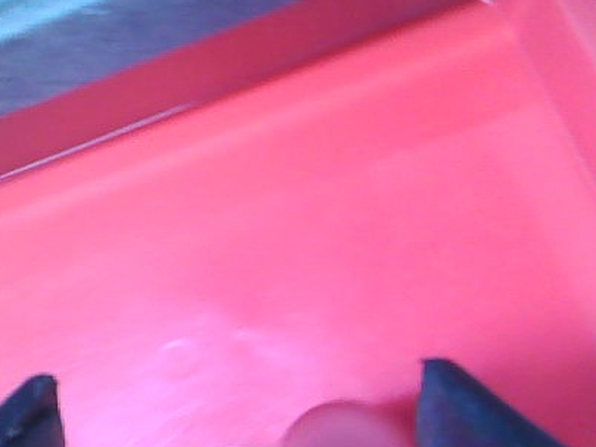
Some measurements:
What's the camera's distance to pixel (583, 56)? [metres]
Answer:
That's 0.274 m.
How far back from the lens is pixel (325, 312)? [metres]
Answer:
Somewhere near 0.283 m.
camera to pixel (108, 242) longer than camera to pixel (440, 402)?
Answer:
Yes.
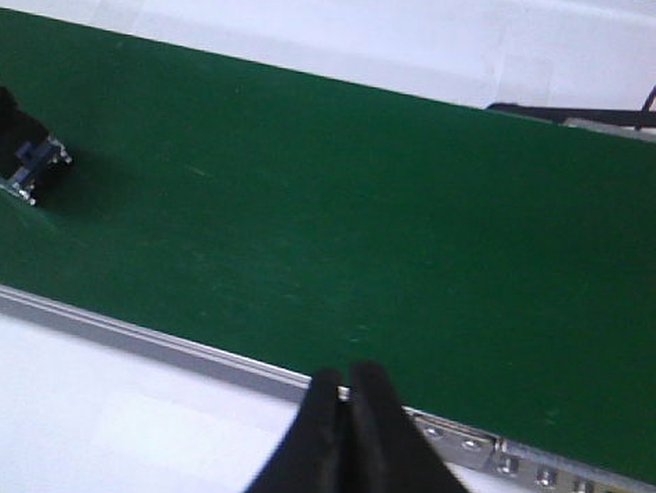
What's the camera's distance to pixel (334, 371)? [metres]
Answer:
That's 0.112 m.
How far back from the lens is pixel (479, 477)? [metres]
Answer:
Somewhere near 0.325 m.
camera to pixel (83, 456) longer than camera to pixel (645, 399)?
Answer:
Yes.
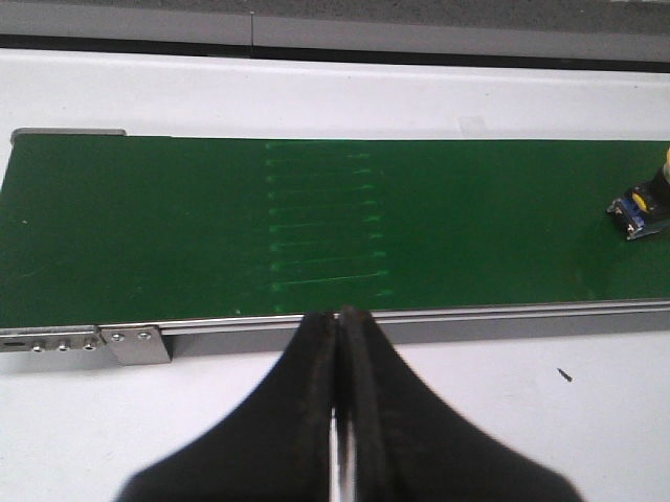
What's the camera's distance to pixel (478, 235)? [metres]
Answer:
That's 0.379 m.
How far back from the lens is pixel (344, 264)? [metres]
Answer:
Somewhere near 0.353 m.
camera to pixel (598, 177) longer than camera to pixel (638, 51)?
Answer:
No.
